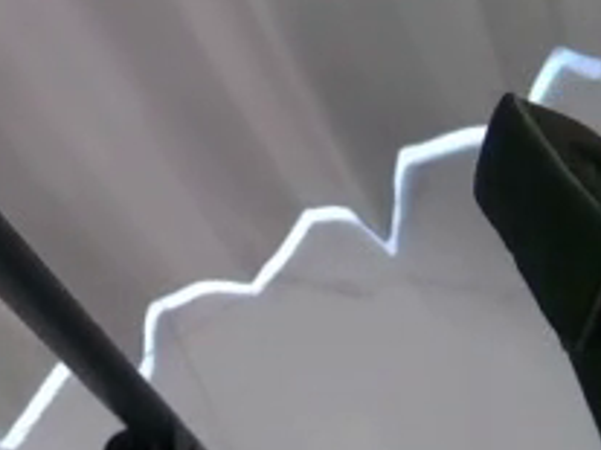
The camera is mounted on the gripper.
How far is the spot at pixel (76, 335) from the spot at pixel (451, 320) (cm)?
~90.2 cm
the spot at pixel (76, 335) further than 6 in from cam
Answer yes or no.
yes
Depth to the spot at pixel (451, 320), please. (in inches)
~48.4 in
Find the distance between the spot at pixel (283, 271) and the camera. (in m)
~1.332 m
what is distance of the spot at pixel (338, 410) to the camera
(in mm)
~1207 mm
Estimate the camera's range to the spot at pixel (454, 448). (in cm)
~114.5 cm
